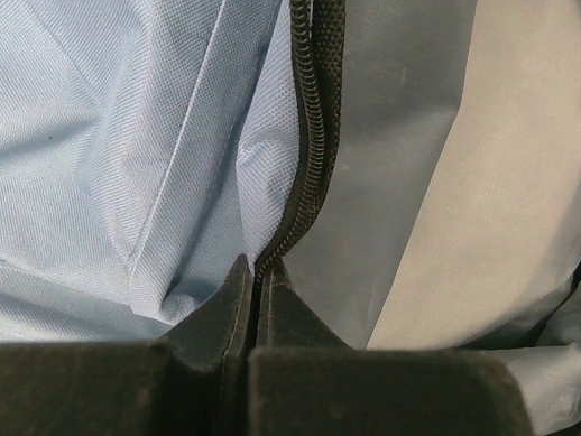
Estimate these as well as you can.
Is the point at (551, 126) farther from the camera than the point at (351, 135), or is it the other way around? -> the point at (551, 126)
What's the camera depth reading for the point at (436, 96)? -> 17.4 cm
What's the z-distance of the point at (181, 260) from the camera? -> 17.4 cm
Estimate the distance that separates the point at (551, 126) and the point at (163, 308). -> 18.9 cm
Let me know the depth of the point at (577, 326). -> 24.0 cm
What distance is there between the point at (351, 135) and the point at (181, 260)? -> 8.3 cm
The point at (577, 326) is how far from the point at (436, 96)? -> 15.9 cm
